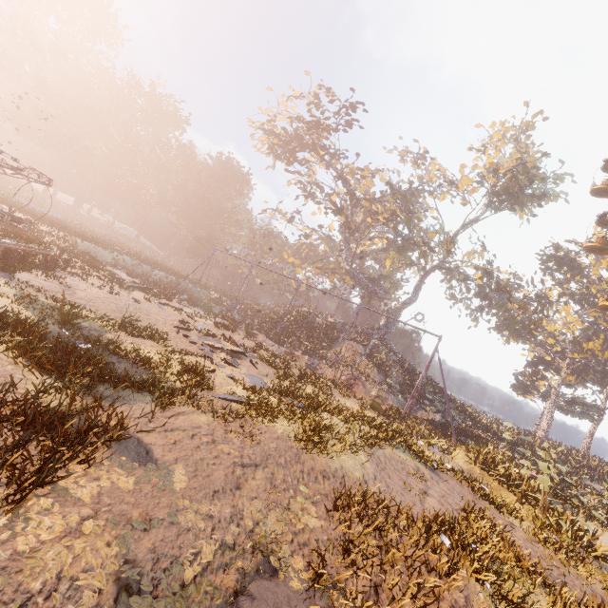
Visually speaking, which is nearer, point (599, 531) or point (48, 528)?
point (48, 528)

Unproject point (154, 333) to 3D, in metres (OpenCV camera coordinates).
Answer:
(-6.25, 1.25, 12.70)

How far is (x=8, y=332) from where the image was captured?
652 cm

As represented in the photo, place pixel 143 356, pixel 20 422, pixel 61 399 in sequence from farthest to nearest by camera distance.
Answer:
1. pixel 143 356
2. pixel 61 399
3. pixel 20 422

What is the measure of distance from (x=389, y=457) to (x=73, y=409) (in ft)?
30.9

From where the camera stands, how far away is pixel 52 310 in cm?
977

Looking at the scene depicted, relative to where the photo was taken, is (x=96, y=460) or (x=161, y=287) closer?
(x=96, y=460)

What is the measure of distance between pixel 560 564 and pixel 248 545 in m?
9.31

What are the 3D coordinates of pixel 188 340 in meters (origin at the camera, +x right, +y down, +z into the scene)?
(-5.62, 1.78, 14.80)

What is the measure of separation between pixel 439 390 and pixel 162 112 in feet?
262

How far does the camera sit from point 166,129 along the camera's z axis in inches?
3007

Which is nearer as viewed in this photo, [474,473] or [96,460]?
[96,460]

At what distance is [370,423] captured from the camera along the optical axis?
1245 cm

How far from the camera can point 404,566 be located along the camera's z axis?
5.51 m

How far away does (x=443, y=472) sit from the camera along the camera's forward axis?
11.5m

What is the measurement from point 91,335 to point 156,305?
12.2m

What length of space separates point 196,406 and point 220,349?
7.90 meters

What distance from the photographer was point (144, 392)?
23.9 ft

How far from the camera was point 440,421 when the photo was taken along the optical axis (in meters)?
27.0

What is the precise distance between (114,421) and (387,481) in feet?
24.9

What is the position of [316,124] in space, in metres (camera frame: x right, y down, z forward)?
(1.22, -17.02, 28.89)

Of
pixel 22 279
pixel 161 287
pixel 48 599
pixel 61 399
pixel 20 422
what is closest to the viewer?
pixel 48 599

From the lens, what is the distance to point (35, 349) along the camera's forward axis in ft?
21.7
